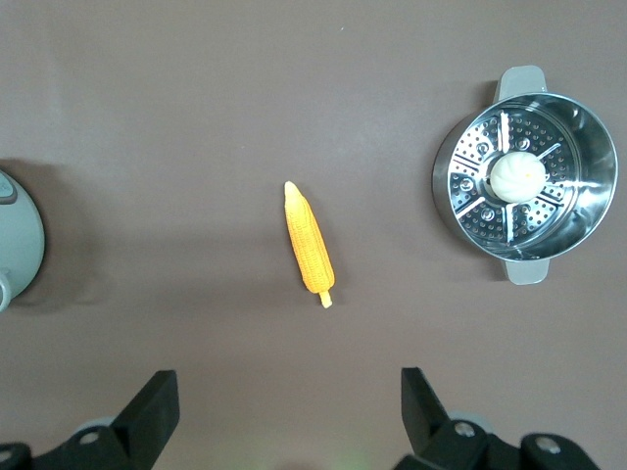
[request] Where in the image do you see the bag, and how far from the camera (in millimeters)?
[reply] not in the image
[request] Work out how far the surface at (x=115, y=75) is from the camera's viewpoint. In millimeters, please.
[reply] 588
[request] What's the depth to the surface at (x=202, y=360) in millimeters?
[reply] 658
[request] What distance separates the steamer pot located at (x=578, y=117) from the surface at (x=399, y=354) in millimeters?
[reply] 451
